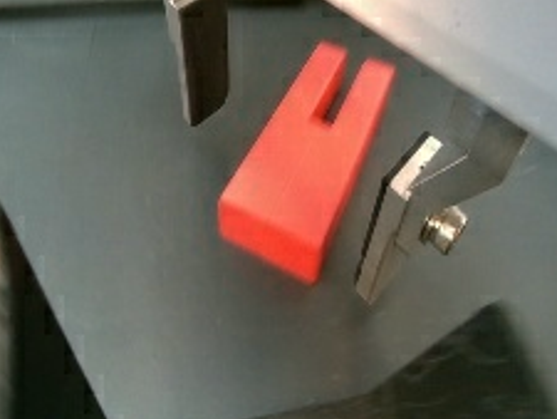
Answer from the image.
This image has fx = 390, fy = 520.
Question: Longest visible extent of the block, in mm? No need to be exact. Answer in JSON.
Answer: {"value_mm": 100}

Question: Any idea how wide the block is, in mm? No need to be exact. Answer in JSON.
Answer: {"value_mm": 40}

